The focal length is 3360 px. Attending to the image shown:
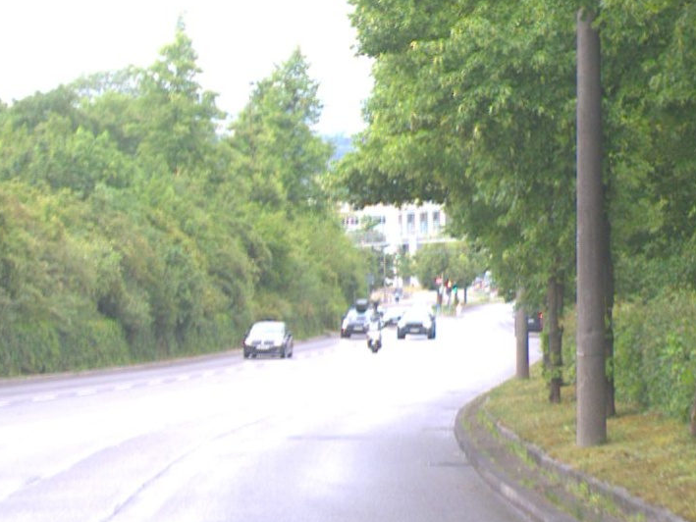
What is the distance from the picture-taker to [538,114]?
3809 cm

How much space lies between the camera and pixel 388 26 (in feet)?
128

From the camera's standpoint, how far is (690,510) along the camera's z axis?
23.7m

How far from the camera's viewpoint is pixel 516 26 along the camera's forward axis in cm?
3813
